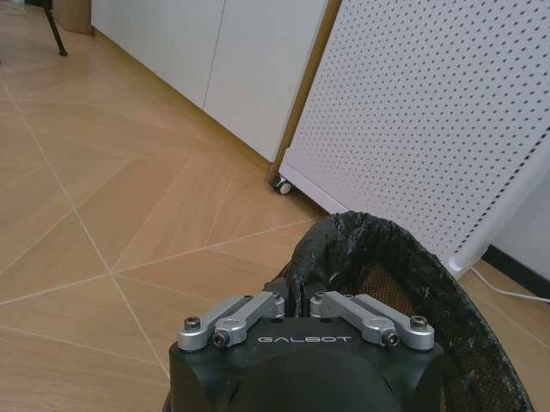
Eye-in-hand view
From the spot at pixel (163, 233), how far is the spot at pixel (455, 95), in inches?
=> around 26.2 inches
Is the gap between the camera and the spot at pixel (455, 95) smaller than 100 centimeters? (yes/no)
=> yes
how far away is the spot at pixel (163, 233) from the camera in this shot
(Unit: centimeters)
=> around 74.1 centimeters
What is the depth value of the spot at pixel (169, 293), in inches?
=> around 24.1 inches
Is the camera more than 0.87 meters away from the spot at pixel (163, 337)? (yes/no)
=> no
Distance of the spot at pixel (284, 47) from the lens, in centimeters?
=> around 93.8 centimeters
